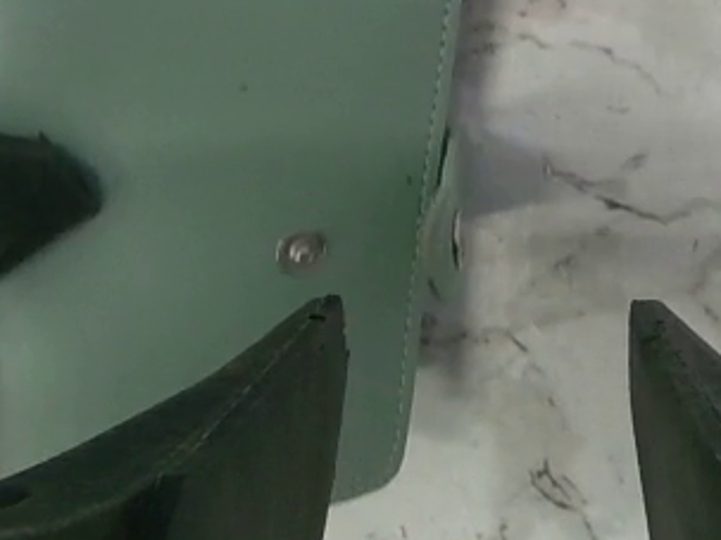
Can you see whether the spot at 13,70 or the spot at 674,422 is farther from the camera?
The spot at 13,70
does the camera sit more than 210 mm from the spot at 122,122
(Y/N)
N
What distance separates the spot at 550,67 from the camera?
~177 mm
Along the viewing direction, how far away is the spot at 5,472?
~177 mm
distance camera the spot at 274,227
~166 mm
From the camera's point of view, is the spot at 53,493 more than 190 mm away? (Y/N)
N
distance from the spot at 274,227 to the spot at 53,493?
~87 mm
